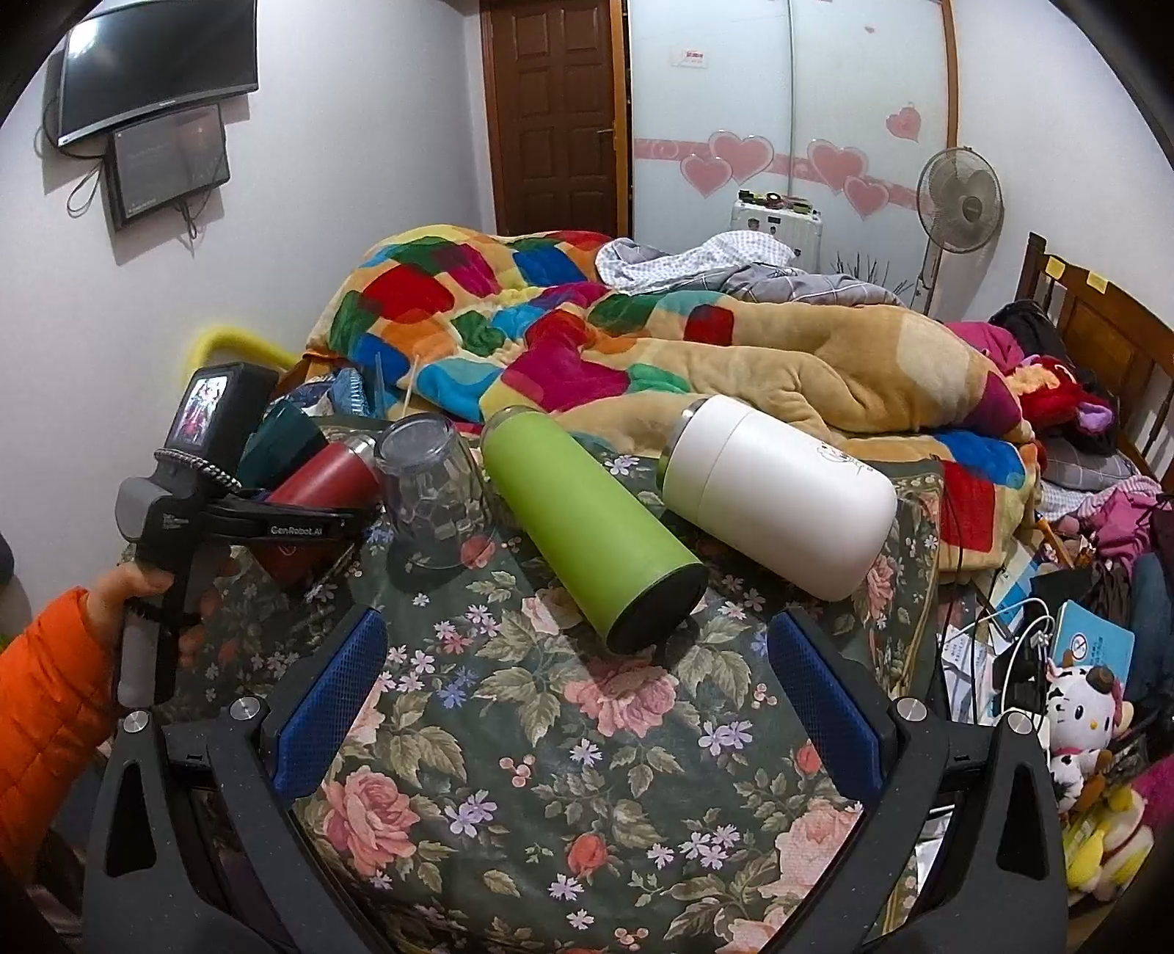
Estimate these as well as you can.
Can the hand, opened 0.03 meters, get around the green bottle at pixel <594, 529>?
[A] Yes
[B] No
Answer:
B
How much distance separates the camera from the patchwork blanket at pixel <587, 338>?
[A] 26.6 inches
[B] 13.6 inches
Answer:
A
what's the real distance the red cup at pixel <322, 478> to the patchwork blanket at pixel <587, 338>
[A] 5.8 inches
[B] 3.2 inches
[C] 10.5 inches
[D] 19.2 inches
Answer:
D
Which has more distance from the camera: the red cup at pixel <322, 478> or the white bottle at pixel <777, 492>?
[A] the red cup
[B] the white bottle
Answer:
A
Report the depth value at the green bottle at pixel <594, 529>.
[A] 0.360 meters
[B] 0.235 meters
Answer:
B
